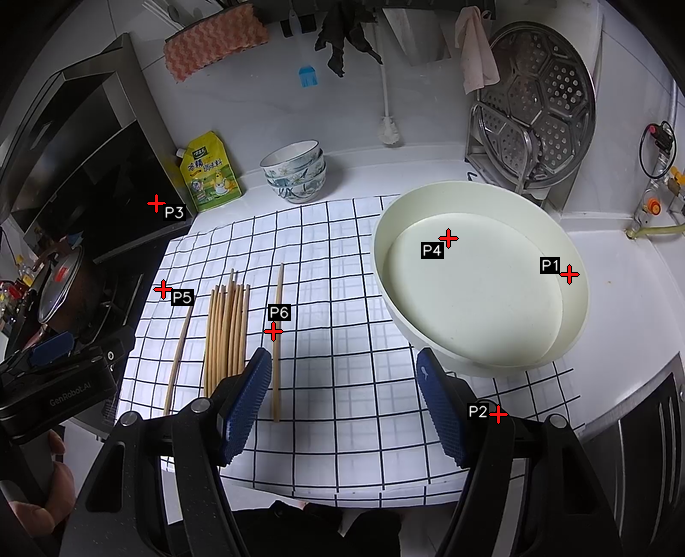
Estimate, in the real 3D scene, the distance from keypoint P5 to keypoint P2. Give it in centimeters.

54.3

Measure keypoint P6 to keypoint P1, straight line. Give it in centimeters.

42.1

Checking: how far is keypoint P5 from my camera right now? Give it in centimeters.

42.8

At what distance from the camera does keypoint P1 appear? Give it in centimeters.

26.4

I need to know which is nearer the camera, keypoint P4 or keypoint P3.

keypoint P4

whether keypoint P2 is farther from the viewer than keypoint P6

no

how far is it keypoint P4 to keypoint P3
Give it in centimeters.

63.0

